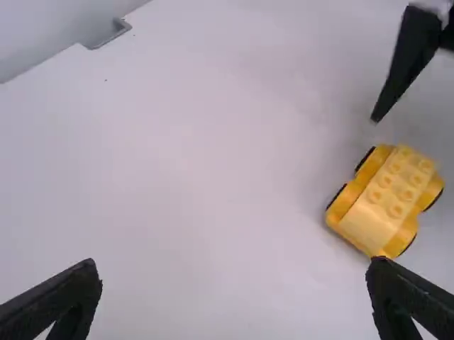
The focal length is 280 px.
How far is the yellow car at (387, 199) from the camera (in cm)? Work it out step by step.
Physical span: about 8.8 cm
Opposite edges: (354, 245), (421, 154)
Apparent span = sqrt((421 - 354)^2 + (245 - 154)^2) = 113 px
Distance = focal length * physical span / apparent span = 280 * 8.8 / 113 = 21.8 cm
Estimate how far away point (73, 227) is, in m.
0.228
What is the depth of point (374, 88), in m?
0.303
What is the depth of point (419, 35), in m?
0.180
